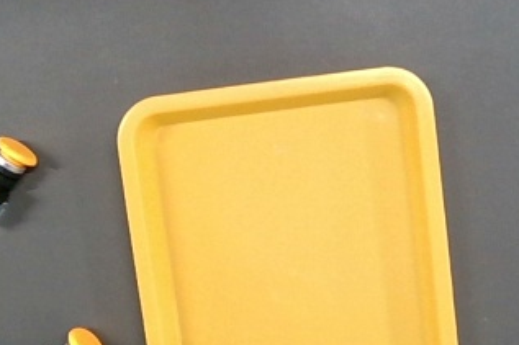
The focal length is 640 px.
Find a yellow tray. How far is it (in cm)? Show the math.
Pixel: (288, 267)
Edge pixels: (138, 293), (449, 254)
Span in pixels = √((449 - 138)² + (293 - 254)²) = 313 px
Real span ≈ 27.0 cm
Depth = focal length · real span / span in pixels = 640 · 27.0 / 313 = 55.2 cm
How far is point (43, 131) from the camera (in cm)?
56.7
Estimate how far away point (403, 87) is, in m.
0.53
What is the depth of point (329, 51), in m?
0.55
